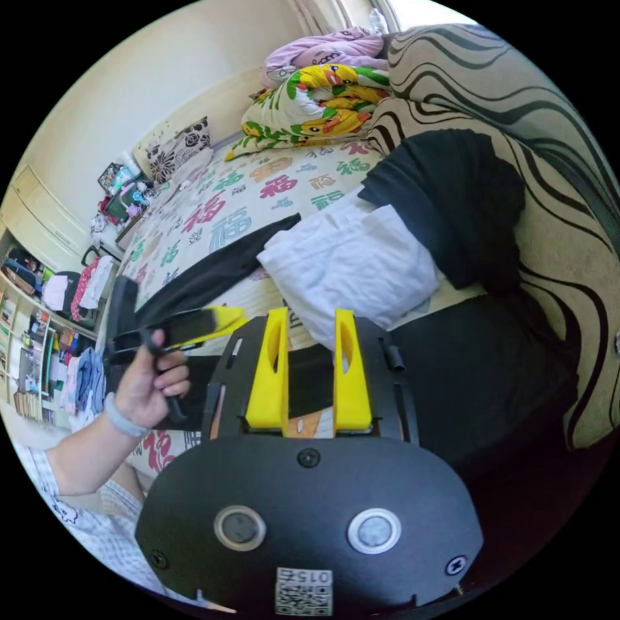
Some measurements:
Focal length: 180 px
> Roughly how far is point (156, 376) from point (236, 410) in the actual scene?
200 millimetres
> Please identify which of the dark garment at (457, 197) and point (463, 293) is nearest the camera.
the dark garment at (457, 197)
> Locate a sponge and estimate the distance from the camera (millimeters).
I don't see any sponge in this image.
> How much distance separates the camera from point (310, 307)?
187 millimetres
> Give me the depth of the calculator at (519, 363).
I can't spot any calculator.
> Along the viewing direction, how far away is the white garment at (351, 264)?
183 millimetres
